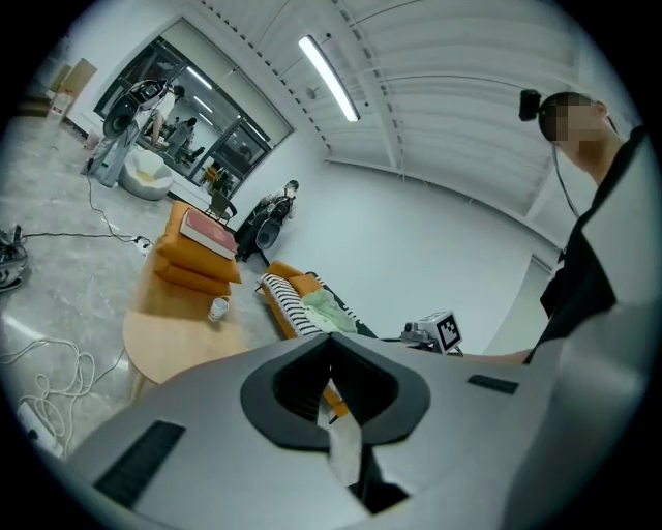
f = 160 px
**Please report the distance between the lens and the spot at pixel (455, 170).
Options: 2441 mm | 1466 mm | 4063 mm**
1466 mm

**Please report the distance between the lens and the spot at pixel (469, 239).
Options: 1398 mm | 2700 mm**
1398 mm

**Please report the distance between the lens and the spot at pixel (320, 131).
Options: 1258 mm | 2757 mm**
2757 mm

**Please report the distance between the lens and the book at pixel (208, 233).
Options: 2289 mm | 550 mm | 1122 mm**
550 mm

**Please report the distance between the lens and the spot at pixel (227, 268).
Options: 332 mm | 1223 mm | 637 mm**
637 mm

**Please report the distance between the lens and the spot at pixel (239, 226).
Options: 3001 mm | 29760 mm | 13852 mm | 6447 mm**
3001 mm

